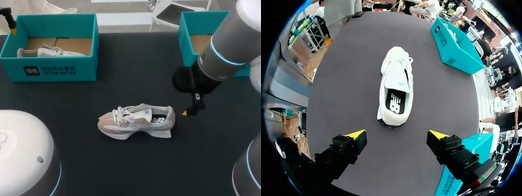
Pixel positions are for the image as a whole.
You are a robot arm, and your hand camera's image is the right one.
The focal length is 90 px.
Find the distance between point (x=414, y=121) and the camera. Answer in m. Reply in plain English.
From where the picture was taken, point (x=414, y=121) is about 0.296 metres away.
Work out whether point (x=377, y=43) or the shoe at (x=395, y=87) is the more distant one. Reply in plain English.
In terms of distance to the camera, between point (x=377, y=43) and the shoe at (x=395, y=87) the larger belongs to point (x=377, y=43).
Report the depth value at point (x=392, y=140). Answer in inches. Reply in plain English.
In camera coordinates, point (x=392, y=140) has a depth of 10.6 inches.
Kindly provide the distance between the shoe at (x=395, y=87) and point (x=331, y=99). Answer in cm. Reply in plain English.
Point (x=331, y=99) lies at a distance from the shoe at (x=395, y=87) of about 25.6 centimetres.
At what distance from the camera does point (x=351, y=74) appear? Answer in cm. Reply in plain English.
The depth of point (x=351, y=74) is 29.1 centimetres.
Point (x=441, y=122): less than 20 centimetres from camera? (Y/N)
N
